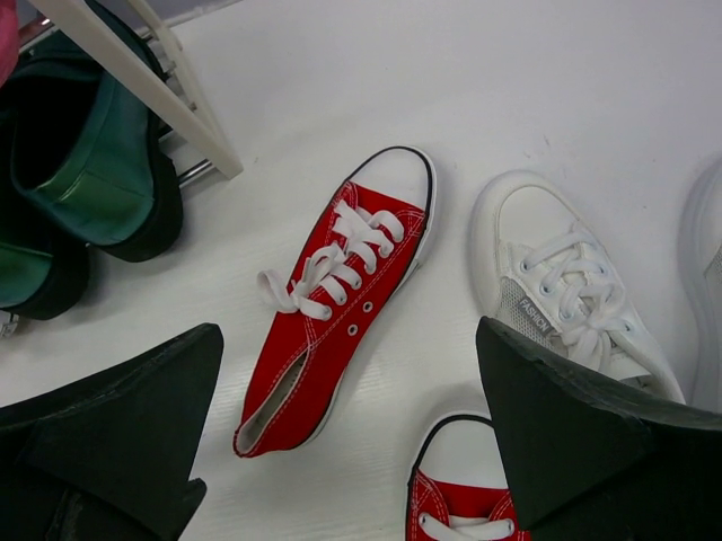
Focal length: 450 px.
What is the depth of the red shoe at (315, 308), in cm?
31.2
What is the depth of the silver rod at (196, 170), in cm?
41.4
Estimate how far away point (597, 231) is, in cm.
33.2
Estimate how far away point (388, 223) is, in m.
0.310
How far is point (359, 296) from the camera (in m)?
0.305
